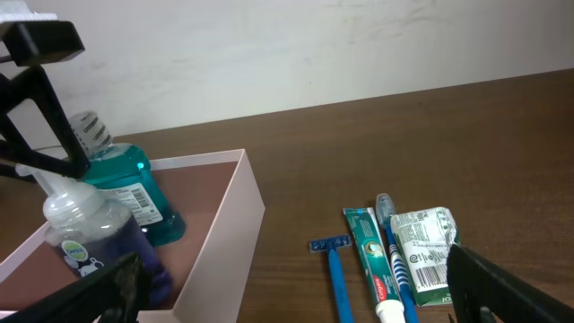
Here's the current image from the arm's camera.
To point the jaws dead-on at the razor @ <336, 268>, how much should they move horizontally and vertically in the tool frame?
right by 4.7 centimeters, down by 12.8 centimeters

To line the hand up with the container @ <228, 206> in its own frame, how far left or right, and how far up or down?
left by 5.2 centimeters, down by 7.8 centimeters

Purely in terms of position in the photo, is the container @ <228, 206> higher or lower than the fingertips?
higher

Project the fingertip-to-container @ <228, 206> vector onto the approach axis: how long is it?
about 15.3 centimeters

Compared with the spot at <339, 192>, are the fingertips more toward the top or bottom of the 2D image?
bottom

